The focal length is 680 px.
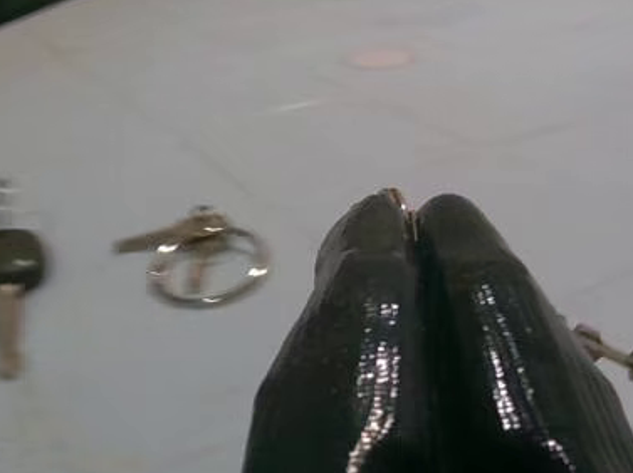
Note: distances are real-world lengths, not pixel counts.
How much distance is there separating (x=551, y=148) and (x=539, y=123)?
0.033 metres

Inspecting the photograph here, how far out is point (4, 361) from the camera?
0.723 feet

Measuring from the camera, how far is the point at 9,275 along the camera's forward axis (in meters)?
0.250

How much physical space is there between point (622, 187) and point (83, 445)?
222mm

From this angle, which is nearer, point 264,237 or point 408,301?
point 408,301

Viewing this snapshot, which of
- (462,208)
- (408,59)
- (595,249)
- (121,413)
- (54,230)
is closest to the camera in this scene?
(462,208)

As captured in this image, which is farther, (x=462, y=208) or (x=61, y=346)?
(x=61, y=346)

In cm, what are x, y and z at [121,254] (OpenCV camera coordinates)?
(-7.5, 0.7, 26.6)

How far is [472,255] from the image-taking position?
7.5cm

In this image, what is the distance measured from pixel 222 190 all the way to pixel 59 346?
0.352 ft

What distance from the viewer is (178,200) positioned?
0.300 meters

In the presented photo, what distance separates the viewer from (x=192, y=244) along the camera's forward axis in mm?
267

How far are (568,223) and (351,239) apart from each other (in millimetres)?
195

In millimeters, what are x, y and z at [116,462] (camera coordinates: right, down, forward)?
(-51, 57, 180)

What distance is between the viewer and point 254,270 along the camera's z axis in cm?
24.6

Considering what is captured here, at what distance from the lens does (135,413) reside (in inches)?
7.64

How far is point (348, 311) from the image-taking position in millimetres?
68
